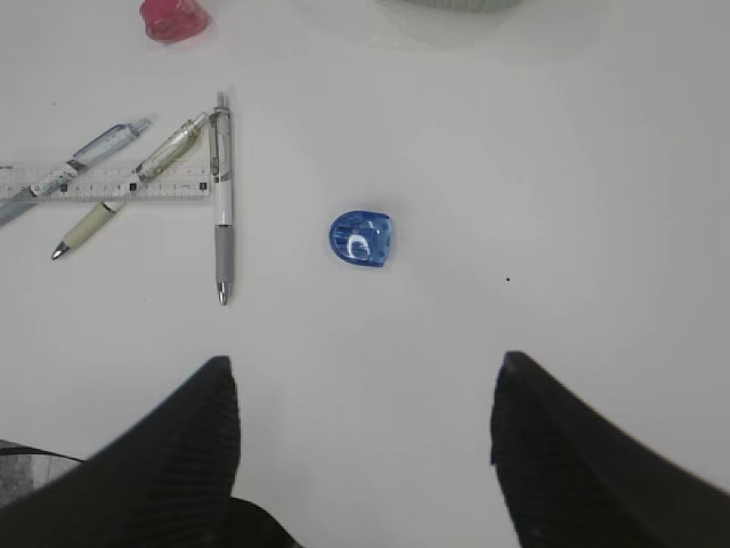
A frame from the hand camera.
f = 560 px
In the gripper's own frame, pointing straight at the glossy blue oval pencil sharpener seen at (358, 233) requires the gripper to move down.
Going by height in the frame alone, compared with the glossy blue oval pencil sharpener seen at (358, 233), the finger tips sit lower.
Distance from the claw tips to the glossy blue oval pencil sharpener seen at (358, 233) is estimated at 25.3 centimetres.
